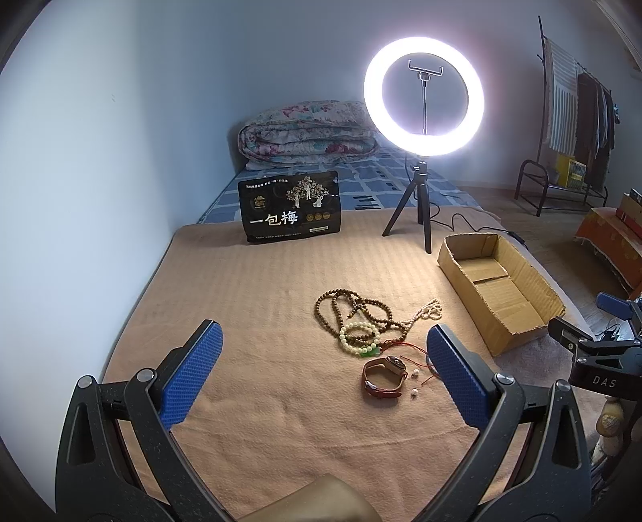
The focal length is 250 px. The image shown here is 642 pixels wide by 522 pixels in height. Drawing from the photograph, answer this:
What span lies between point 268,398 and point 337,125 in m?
1.148

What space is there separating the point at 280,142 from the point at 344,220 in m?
0.694

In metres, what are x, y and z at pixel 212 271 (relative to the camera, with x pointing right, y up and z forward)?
(-0.239, -0.040, 0.501)

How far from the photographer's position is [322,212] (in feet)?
1.898

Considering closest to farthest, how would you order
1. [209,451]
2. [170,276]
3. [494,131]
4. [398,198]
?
[209,451]
[170,276]
[398,198]
[494,131]

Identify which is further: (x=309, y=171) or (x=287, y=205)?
(x=309, y=171)

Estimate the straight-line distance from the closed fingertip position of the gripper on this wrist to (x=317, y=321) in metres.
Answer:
0.268

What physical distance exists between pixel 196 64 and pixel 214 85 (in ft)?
0.641

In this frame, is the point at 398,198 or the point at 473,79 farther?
the point at 398,198

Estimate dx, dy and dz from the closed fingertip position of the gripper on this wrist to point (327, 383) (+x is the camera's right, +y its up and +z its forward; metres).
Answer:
(0.007, -0.138, 0.165)

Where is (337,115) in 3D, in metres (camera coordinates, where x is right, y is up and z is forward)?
(0.074, 0.655, 1.050)

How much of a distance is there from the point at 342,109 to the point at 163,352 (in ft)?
3.867

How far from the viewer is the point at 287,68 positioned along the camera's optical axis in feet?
3.876

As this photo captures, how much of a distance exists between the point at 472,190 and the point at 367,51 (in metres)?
1.355

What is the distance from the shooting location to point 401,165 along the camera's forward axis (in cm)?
117.4

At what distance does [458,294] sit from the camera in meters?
0.403

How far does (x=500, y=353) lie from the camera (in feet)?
0.907

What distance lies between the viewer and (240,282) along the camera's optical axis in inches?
18.59

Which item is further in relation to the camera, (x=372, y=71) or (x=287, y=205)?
(x=287, y=205)

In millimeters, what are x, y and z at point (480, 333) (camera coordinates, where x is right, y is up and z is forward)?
(257, -129, 325)

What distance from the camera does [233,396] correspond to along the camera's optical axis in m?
0.277

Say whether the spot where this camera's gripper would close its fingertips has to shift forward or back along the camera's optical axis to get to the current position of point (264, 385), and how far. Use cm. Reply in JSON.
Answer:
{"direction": "forward", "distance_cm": 16.4}

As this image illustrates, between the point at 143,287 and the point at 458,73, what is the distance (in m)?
0.825

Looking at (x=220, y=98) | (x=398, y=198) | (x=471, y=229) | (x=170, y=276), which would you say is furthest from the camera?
(x=220, y=98)

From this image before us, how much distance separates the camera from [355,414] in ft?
0.841

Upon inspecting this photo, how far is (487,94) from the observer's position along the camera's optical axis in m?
1.322

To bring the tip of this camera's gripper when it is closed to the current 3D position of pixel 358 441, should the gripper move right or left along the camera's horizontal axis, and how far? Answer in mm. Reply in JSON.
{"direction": "right", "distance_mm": 42}
